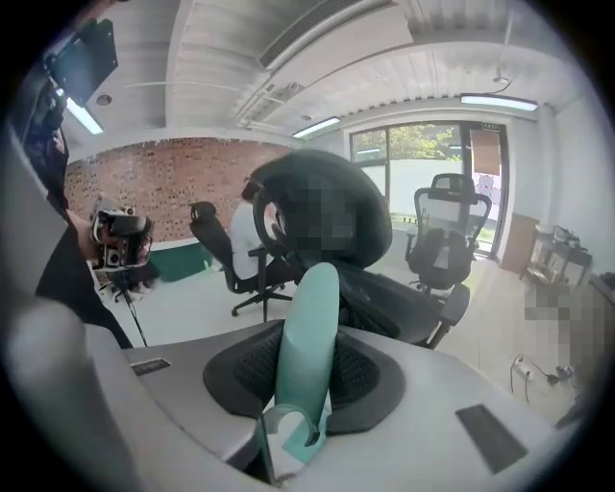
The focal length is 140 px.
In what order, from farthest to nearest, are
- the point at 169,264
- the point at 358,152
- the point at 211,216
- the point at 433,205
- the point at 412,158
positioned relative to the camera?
the point at 358,152
the point at 412,158
the point at 169,264
the point at 211,216
the point at 433,205

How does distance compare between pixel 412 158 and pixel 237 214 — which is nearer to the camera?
pixel 237 214

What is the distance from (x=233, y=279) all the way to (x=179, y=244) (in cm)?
234.1

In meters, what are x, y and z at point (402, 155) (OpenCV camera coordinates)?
(2.910, -2.667, 3.436)

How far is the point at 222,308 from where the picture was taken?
6.064ft

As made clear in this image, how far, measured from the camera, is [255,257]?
1.333m

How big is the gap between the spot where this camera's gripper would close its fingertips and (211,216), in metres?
1.781

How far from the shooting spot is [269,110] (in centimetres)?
292.6

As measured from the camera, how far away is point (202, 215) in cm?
131.6

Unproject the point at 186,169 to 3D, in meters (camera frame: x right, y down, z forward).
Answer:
(-2.967, -1.914, 2.857)

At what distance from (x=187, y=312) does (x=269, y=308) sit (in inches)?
50.08

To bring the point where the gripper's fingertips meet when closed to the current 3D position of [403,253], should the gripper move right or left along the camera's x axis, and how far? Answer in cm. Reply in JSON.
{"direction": "right", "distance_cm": 184.8}

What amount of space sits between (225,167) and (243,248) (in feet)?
11.597

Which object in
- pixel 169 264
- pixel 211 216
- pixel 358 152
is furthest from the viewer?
pixel 358 152

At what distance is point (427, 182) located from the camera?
10.457 ft

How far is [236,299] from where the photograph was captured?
2071mm

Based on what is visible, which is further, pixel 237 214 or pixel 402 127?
pixel 402 127

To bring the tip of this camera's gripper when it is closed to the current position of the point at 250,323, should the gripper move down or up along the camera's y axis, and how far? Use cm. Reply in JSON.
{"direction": "down", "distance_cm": 91.4}

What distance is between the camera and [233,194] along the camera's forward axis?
12.772 feet

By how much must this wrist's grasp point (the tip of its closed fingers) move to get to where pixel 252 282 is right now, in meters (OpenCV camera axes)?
(-0.525, 0.338, 1.320)

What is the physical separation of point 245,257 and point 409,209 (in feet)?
15.032

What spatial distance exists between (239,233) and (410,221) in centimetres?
353.9

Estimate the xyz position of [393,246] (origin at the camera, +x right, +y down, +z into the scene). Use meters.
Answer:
(1.695, 0.028, 2.508)

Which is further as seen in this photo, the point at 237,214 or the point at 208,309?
the point at 208,309

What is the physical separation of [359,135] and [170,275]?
22.013 ft

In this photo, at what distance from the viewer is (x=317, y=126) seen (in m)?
3.353

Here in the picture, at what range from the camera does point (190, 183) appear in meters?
3.011
